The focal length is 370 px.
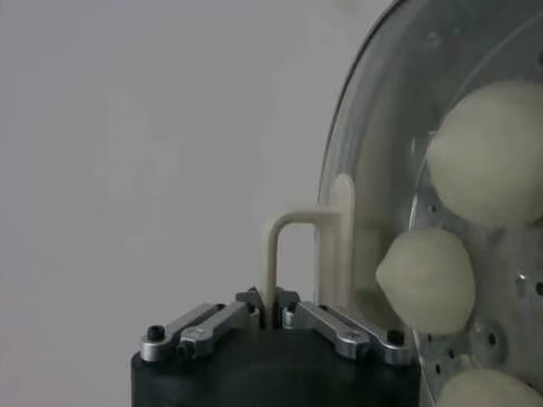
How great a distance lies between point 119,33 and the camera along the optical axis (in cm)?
48.7

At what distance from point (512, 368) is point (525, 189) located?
11.8 cm

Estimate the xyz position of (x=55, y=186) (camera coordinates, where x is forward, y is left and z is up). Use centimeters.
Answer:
(49.4, 30.4, 2.4)

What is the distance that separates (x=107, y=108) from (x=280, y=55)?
252 millimetres

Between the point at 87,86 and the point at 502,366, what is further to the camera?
the point at 87,86

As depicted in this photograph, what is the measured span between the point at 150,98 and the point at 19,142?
0.195 metres

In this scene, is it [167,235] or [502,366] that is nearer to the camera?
[502,366]

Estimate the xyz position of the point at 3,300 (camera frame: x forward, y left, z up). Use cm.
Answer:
(49.5, 38.4, -13.8)

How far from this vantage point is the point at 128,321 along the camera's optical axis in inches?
20.20

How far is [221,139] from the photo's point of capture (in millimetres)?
512

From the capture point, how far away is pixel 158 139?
49.9 centimetres

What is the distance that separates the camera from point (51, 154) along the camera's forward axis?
1.610 feet

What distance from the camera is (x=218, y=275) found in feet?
1.732

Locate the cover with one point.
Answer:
[383, 133]

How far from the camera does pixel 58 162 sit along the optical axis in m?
0.492

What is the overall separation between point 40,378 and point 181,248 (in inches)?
11.03

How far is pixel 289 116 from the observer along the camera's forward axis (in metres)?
0.516
